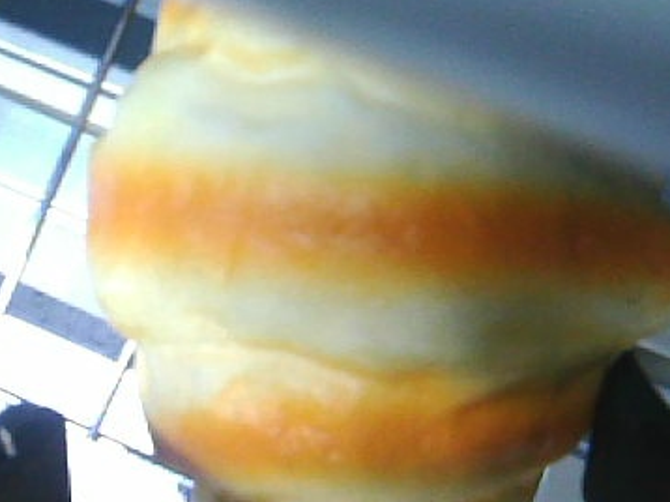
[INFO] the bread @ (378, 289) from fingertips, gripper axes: 0.6 centimetres right, then 2.4 centimetres up, then 0.0 centimetres forward.
